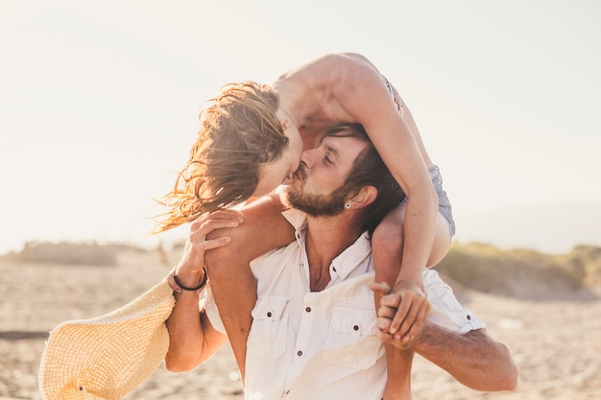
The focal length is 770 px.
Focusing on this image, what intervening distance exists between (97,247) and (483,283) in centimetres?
1078

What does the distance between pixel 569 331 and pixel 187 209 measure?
521 inches

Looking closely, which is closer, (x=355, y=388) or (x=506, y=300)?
(x=355, y=388)

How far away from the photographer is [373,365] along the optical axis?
3.20 metres

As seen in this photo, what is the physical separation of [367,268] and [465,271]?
1839 cm

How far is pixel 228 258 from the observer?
3.45 meters

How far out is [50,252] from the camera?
593 inches

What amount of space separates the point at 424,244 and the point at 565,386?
627 cm

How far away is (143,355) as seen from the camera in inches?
137

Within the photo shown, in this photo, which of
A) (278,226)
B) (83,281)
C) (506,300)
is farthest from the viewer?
(506,300)

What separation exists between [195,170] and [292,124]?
1.64 feet

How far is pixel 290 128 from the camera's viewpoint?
344 centimetres

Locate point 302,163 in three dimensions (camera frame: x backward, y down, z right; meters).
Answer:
(-3.36, -0.16, 0.01)

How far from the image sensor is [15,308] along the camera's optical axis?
945cm

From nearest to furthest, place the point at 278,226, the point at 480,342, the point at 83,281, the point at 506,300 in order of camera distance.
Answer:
the point at 480,342 < the point at 278,226 < the point at 83,281 < the point at 506,300

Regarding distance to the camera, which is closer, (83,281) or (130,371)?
(130,371)

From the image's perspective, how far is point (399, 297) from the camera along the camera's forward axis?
113 inches

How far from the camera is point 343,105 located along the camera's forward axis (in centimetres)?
365

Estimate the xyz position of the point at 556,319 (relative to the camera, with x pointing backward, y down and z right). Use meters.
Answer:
(-17.47, 2.72, 5.81)

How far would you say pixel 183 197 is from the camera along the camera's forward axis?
340 cm

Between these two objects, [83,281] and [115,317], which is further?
[83,281]

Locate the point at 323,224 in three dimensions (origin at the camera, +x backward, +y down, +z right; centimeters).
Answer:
(-342, 11, 10)

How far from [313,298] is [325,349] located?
22 centimetres
